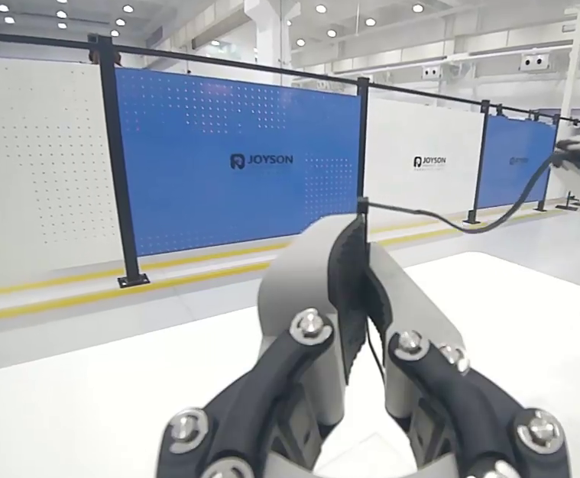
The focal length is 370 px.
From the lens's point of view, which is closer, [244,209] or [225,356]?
[225,356]

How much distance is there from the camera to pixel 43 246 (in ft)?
6.277

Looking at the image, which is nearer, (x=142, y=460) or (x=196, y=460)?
(x=196, y=460)

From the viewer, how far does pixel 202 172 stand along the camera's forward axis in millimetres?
2095

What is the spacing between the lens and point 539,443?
0.059 m

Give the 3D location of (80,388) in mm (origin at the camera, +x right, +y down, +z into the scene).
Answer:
(-188, 135, 358)

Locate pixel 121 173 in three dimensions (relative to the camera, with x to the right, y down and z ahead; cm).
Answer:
(-81.1, -31.6, 193.1)

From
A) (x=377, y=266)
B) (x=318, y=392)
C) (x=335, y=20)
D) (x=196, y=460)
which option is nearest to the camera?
(x=196, y=460)

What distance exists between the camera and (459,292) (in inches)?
20.55

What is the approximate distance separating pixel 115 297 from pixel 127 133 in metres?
0.804

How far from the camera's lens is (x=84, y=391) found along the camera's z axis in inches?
13.92

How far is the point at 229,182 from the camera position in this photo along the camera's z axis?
2181mm

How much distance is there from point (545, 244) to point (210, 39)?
6550mm

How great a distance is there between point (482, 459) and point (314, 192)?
94.86 inches

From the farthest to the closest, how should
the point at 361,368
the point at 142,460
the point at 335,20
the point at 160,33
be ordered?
1. the point at 160,33
2. the point at 335,20
3. the point at 361,368
4. the point at 142,460

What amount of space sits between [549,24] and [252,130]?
5109mm

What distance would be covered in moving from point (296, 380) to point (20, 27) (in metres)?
8.858

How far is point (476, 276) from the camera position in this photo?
1.890 feet

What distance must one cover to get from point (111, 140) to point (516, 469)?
2074mm

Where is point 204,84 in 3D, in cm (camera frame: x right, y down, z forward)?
(-43.5, -79.5, 197.7)

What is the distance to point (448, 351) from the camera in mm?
82

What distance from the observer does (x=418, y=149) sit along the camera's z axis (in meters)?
2.762

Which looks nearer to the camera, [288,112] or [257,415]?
[257,415]
